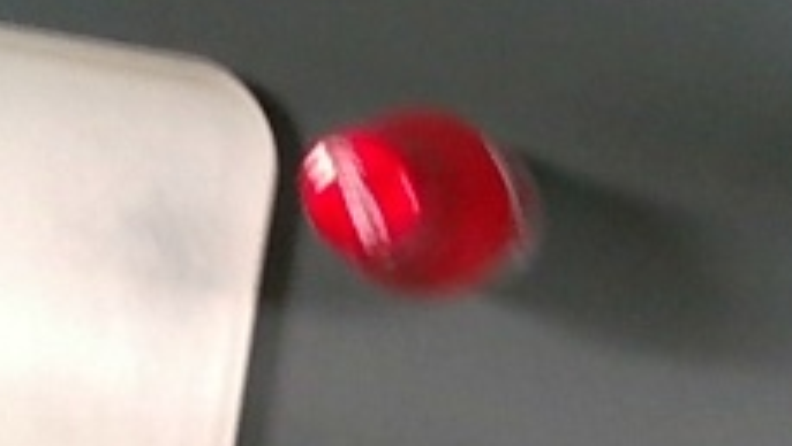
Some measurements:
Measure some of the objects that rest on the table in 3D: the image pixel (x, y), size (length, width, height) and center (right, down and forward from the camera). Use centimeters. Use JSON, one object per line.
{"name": "red bottle", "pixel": [420, 202], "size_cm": [4.7, 4.3, 16.6], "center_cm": [1.8, -0.3, 38.8]}

